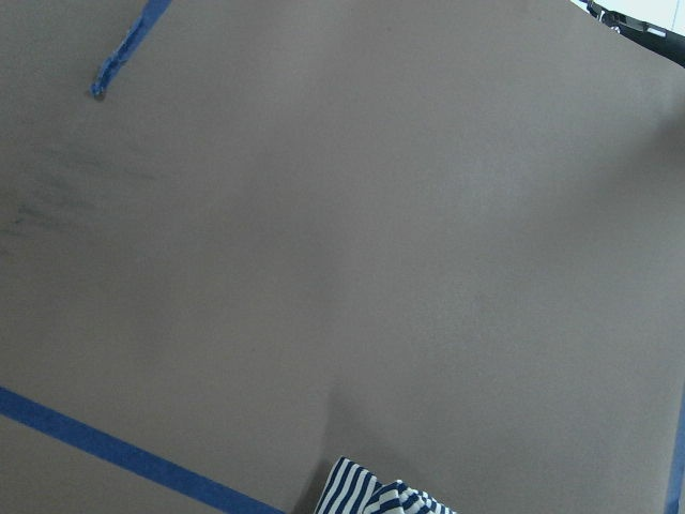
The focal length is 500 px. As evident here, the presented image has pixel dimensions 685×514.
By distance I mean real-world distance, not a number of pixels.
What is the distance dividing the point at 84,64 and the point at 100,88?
1.6cm

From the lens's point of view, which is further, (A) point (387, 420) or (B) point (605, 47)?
(B) point (605, 47)

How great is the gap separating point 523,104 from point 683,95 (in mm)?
153

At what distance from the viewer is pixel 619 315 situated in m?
0.318

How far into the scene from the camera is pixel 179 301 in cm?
24.4

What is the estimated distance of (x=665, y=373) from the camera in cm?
31.7

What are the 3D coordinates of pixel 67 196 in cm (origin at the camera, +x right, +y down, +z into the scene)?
(-13.4, -3.1, 24.2)

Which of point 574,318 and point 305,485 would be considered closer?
point 305,485

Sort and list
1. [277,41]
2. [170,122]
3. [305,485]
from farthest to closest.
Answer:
1. [277,41]
2. [170,122]
3. [305,485]

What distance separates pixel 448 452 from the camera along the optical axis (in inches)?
10.37

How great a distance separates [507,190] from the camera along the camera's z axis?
0.318m

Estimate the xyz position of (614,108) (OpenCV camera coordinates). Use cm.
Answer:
(19.9, -11.1, 36.4)

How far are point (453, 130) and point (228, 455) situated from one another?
0.230m

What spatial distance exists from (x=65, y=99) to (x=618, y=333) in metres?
0.346

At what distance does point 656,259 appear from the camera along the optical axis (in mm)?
339

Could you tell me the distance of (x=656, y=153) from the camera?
14.38 inches

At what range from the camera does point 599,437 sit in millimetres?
290

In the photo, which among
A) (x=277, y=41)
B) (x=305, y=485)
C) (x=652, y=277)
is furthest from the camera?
(x=652, y=277)

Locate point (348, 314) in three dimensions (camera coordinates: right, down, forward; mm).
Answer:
(3, 29, 267)

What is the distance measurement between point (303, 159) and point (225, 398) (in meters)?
0.136

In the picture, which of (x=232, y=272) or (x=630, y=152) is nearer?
(x=232, y=272)

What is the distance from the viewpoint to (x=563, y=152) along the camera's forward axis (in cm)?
34.0

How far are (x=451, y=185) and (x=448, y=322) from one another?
0.279 feet
